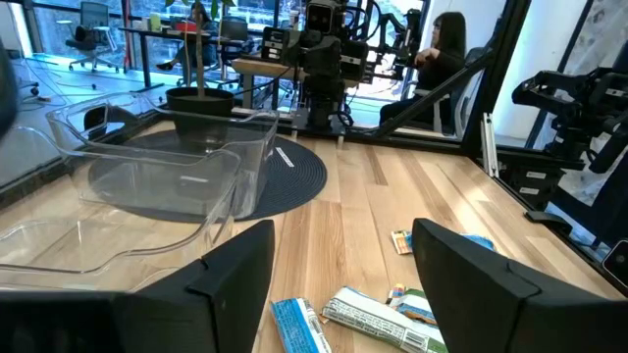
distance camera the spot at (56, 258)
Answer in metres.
~0.304 metres
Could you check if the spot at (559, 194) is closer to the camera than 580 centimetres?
yep
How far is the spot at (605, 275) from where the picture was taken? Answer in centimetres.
~38.1 centimetres
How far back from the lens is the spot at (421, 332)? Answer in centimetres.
~25.7 centimetres
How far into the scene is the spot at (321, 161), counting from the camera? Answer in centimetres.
~61.5 centimetres
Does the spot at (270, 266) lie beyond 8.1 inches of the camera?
nope
